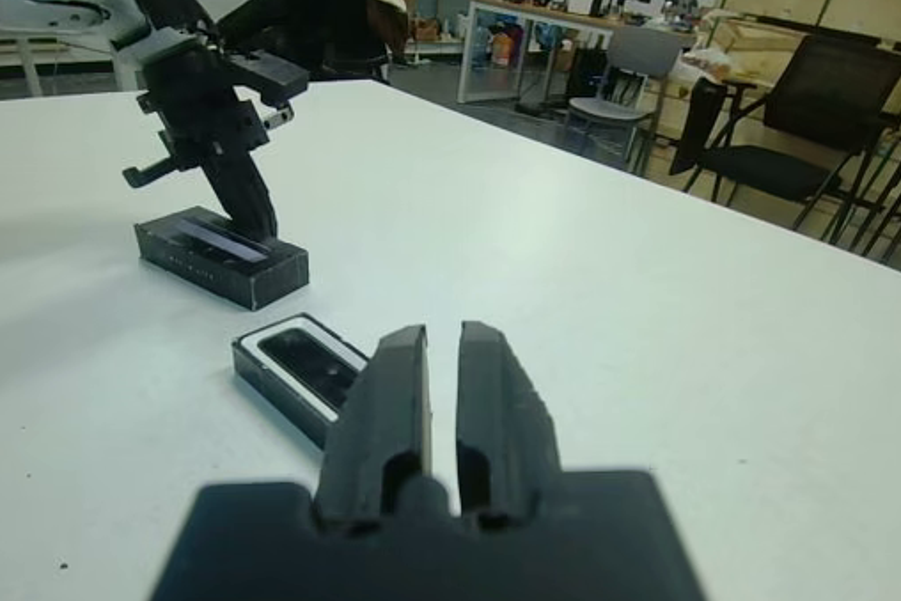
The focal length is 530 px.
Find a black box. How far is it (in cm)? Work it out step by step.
Location: (192, 243)
Endpoints: (142, 224), (297, 288)
Span in pixels = √((297 − 142)² + (288 − 224)²) = 168 px
Real span ≈ 12.5 cm
Distance from the camera = focal length × real span / span in pixels = 530 × 12.5 / 168 = 39.4 cm
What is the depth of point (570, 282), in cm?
43.1
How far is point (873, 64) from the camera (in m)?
2.165
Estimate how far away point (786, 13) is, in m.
2.868
